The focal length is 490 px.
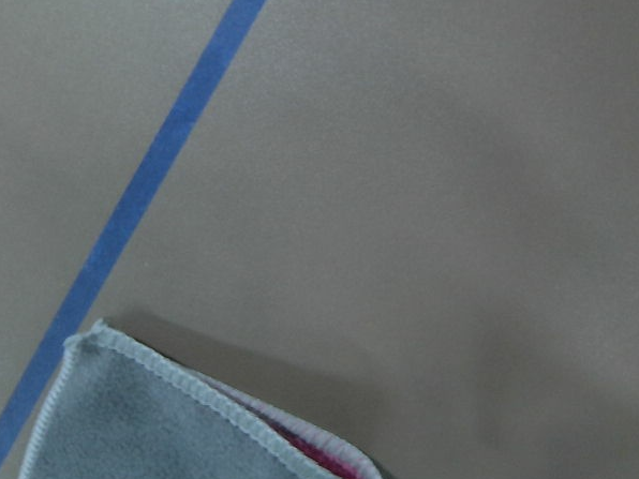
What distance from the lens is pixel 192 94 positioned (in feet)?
0.559

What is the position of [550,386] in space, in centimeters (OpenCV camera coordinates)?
(7.3, 4.6, 15.5)

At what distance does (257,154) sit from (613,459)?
0.490 ft

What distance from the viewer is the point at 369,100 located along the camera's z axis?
160 millimetres

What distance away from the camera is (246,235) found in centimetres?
17.0

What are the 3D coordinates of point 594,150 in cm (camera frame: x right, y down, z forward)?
(8.3, -2.7, 14.9)

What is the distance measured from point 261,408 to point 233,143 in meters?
0.092

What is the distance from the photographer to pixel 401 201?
0.160m

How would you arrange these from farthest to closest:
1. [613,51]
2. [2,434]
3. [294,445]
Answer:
1. [2,434]
2. [294,445]
3. [613,51]

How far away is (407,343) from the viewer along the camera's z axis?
0.533 ft

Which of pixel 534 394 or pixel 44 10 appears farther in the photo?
pixel 44 10

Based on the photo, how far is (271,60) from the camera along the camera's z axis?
165mm

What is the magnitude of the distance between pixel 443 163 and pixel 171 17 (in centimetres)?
10.5

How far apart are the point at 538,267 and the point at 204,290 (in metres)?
0.111

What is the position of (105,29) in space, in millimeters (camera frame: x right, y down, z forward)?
(-76, -74, 174)

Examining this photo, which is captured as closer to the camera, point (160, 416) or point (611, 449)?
point (611, 449)

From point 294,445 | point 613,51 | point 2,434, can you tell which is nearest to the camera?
point 613,51

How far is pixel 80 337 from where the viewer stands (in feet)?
0.583

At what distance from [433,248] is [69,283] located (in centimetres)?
13.2

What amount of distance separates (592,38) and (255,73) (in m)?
0.105

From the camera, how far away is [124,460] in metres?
0.176

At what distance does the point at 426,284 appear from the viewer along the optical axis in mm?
160

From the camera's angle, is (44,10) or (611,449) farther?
(44,10)
